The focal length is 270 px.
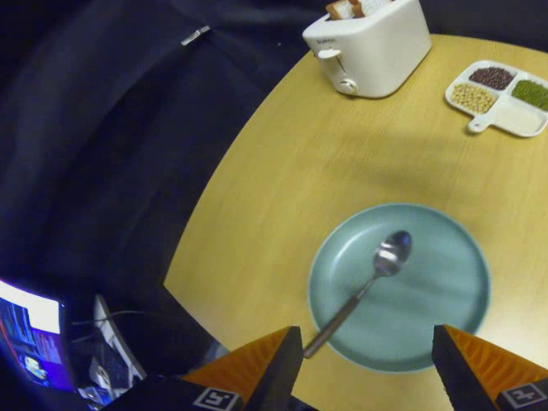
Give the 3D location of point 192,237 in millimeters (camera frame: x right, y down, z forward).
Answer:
(-166, 68, 527)

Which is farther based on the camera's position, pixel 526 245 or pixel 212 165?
pixel 212 165

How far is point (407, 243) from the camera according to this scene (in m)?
0.273

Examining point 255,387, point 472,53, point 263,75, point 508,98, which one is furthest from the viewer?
point 263,75

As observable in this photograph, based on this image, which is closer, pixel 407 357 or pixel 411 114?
pixel 407 357

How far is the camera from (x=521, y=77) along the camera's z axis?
9.70 inches

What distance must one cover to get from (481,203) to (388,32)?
301 millimetres

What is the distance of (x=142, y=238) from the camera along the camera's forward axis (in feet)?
2.738

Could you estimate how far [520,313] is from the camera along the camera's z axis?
6.53 inches

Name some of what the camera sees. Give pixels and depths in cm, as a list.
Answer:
- table (296, 168): 43.1 cm

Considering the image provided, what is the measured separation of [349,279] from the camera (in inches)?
11.75

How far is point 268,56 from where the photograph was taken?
79.2cm

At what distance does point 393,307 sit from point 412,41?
1.508 ft

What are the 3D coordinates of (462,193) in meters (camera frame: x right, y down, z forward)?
(0.215, -0.020, 0.259)

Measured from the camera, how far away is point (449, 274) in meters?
0.230

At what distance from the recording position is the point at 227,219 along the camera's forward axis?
1.573 feet

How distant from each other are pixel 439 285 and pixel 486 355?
0.186 metres

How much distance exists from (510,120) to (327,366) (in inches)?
17.62
